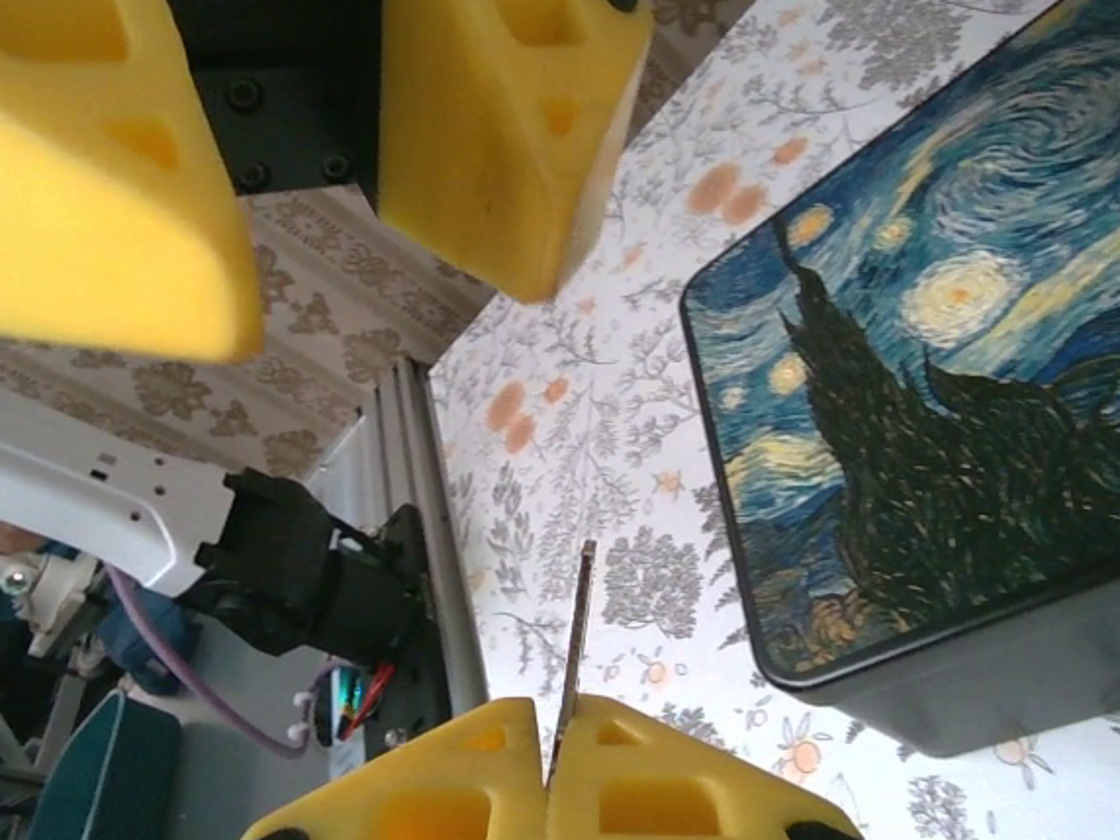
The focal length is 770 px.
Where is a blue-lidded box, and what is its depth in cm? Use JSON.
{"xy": [923, 408], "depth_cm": 20.4}
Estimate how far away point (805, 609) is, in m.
0.202
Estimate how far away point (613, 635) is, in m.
0.372
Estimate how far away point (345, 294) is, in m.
0.710
